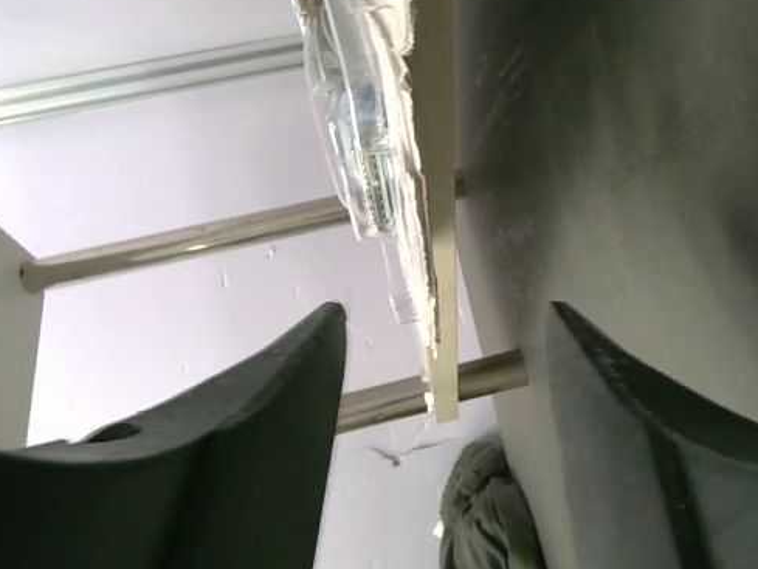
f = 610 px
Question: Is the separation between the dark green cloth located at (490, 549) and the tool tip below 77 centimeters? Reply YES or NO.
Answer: YES

